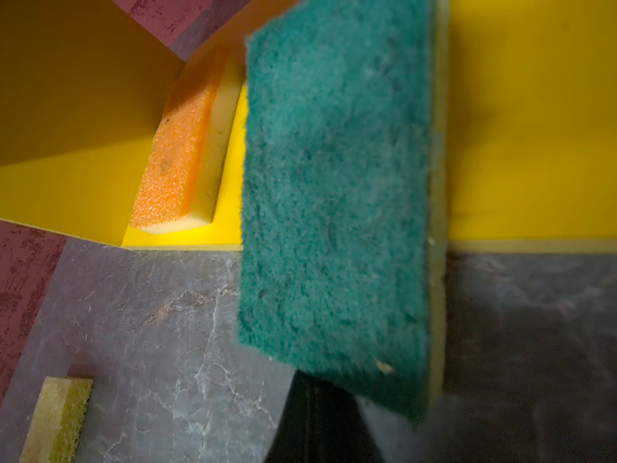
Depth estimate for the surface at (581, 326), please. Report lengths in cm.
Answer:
6.4 centimetres
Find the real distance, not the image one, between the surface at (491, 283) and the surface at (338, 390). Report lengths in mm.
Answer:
55 millimetres
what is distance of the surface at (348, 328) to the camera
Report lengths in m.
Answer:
0.072 metres
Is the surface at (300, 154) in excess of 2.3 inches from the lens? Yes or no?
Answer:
Yes
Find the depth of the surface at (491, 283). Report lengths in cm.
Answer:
7.6 centimetres
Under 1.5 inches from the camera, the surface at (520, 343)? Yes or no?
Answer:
No
